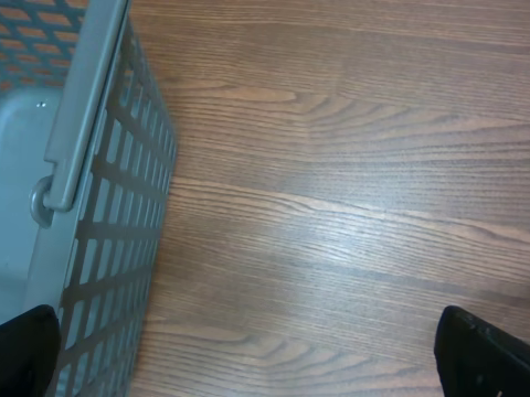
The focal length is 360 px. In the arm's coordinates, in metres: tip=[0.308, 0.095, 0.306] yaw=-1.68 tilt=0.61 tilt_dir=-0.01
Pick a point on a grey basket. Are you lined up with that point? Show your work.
Grey basket: pixel (32, 137)
Going straight down, the gripper lands at: (260, 271)
Offset right in the picture ≈ -0.282 m
Offset up in the picture ≈ 0.161 m
Picture right, in the arm's axes = (cos(yaw), sin(yaw)) = (cos(-1.68), sin(-1.68)) = (-0.109, -0.994)
Picture up, in the arm's axes = (-sin(yaw), cos(yaw)) = (0.994, -0.109)
Move = offset right × picture right + offset up × picture up = -0.282 × (-0.109, -0.994) + 0.161 × (0.994, -0.109) = (0.191, 0.263) m
Target = tip + move = (0.308, 0.095) + (0.191, 0.263) = (0.499, 0.358) m
Distance to move = √(0.191² + 0.263²) = 0.325 m
Lined up (within 0.02 m)? 0.325 ≥ 0.02, so no
